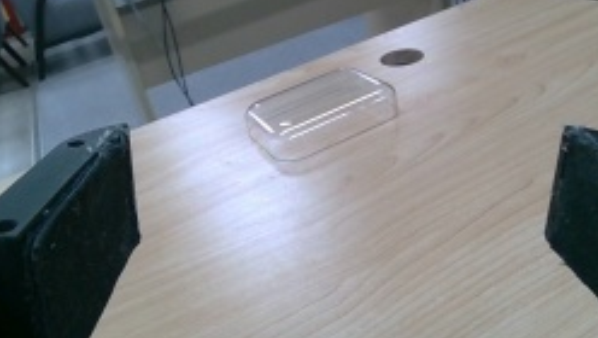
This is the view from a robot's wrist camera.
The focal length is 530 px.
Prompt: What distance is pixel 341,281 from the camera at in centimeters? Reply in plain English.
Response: Seen from the camera, pixel 341,281 lies at a depth of 33.6 centimetres.

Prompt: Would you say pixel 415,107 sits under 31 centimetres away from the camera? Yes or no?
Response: no

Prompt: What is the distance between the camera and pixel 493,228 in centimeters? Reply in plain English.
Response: From the lens, pixel 493,228 is about 34.5 centimetres away.

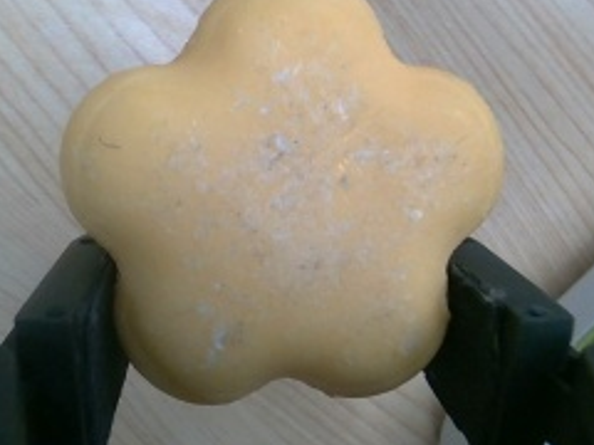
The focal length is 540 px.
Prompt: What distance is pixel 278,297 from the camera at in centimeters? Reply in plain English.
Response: Seen from the camera, pixel 278,297 lies at a depth of 7.0 centimetres.

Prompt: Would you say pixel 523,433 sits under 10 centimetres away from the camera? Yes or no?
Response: yes

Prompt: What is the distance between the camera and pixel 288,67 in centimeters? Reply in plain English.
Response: From the lens, pixel 288,67 is about 6.7 centimetres away.

